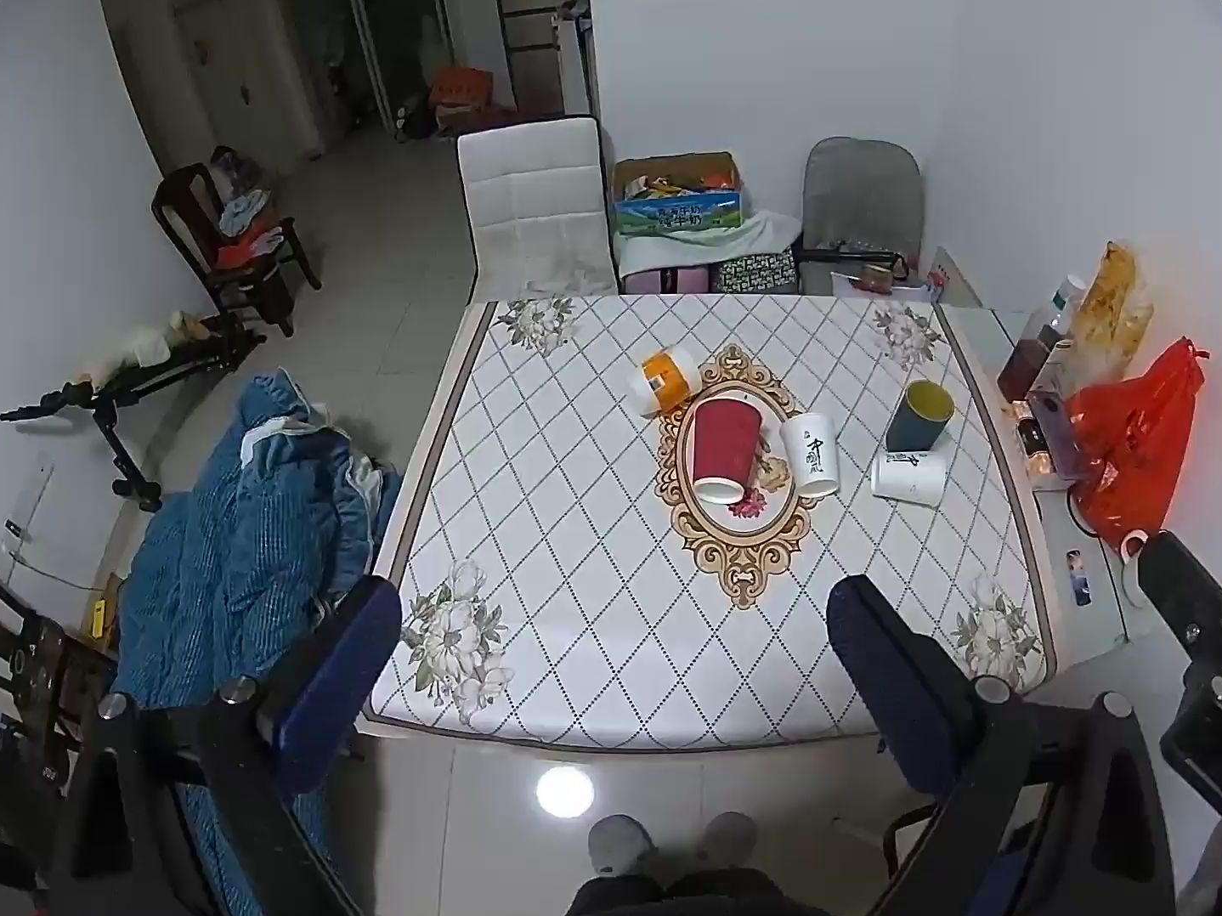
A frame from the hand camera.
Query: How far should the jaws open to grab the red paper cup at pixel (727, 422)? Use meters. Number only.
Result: 0.077
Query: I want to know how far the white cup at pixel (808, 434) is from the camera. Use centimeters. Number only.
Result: 62.3
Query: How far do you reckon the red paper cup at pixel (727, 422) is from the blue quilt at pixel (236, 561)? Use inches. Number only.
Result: 40.5
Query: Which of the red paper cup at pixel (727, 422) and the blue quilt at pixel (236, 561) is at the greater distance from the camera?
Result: blue quilt
